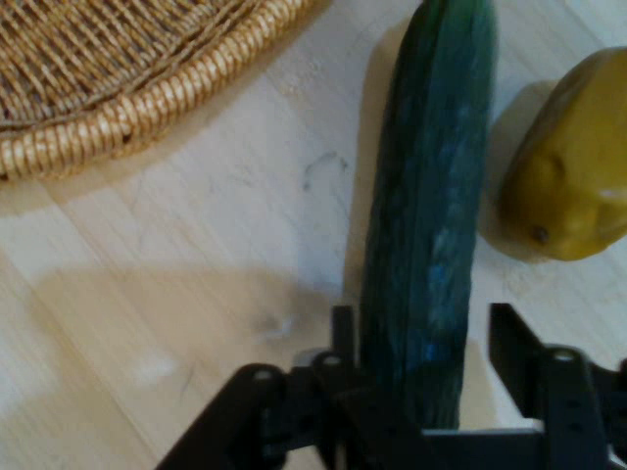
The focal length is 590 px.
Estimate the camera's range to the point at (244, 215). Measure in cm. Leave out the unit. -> 23.6
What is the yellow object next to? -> The yellow object is next to the cucumber.
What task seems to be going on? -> Picking up the cucumber
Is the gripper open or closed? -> Open
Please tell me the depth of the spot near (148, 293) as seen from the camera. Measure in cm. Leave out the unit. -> 22.2
